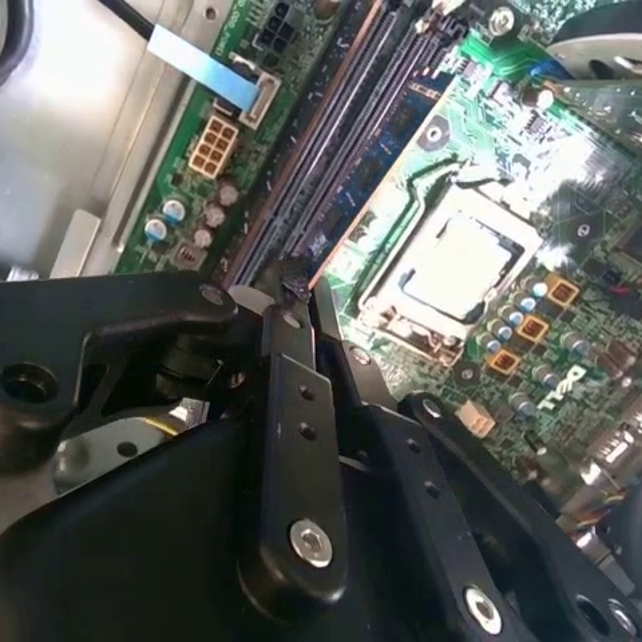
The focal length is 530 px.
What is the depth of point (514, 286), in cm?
21.3
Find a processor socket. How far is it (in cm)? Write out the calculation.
Position in the image: (463, 253)
Opposite edges: (396, 340), (498, 204)
Apparent size = sqrt((498 - 396)^2 + (340 - 204)^2) = 170 px
Real size ≈ 6.6 cm
Depth = focal length * real size / apparent size = 530 * 6.6 / 170 = 20.6 cm
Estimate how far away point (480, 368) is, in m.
0.235
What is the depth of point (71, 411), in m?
0.069
